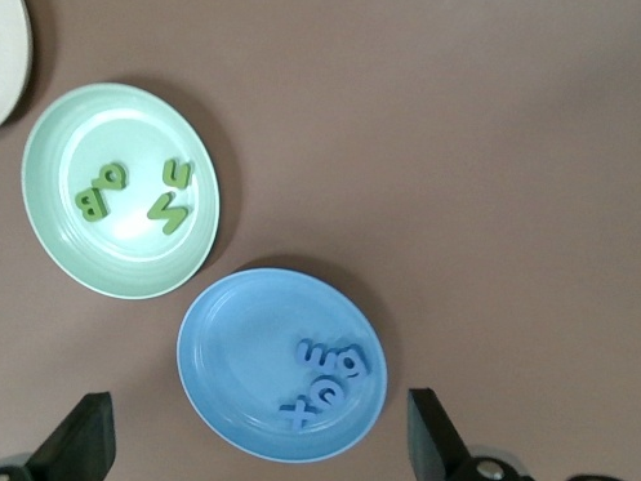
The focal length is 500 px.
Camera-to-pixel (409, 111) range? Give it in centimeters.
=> 40.2 cm
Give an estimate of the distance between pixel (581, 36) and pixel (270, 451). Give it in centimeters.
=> 44.7 cm
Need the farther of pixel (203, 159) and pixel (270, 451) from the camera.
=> pixel (270, 451)
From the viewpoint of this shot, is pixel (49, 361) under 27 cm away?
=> no
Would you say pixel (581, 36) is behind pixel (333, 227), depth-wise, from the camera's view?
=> no
